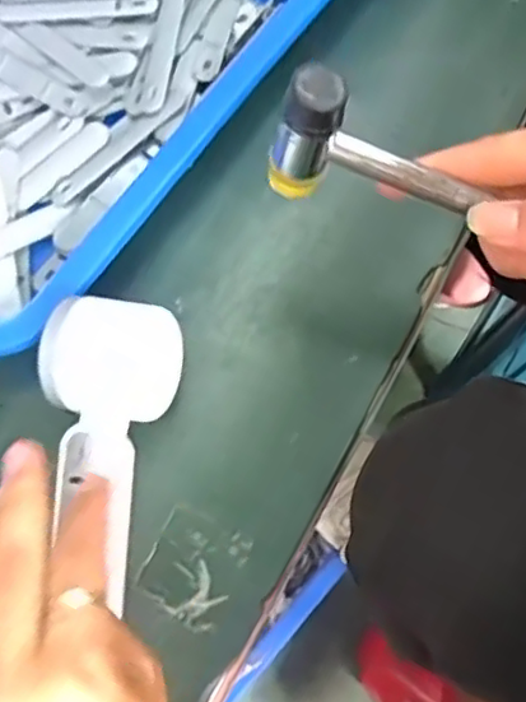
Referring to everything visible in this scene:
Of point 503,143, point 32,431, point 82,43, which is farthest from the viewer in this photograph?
point 82,43

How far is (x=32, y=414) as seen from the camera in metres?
0.420

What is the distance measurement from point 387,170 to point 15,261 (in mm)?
219

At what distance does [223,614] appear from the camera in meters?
0.373

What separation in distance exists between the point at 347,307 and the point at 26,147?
7.95 inches

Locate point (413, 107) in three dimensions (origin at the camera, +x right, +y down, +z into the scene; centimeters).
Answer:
(9.2, -14.5, 44.8)

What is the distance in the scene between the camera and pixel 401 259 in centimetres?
42.7

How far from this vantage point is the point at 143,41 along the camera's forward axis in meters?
0.454

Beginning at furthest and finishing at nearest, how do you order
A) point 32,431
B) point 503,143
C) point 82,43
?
point 82,43, point 32,431, point 503,143

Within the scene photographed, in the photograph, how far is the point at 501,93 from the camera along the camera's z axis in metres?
0.456

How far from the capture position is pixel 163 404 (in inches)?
15.09

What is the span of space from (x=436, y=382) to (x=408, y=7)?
0.818 metres

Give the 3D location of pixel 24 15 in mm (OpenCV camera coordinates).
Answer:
(-139, -198, 470)

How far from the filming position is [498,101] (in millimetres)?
453

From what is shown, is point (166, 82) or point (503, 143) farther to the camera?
point (166, 82)

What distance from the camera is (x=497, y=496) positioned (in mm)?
262

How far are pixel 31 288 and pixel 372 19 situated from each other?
0.259 m

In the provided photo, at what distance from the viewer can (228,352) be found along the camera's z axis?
415mm

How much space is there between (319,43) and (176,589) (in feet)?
1.049

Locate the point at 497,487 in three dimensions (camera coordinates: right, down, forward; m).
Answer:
(0.087, 0.051, 0.264)

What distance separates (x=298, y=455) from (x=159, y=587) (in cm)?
9.8

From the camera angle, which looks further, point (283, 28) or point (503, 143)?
point (283, 28)
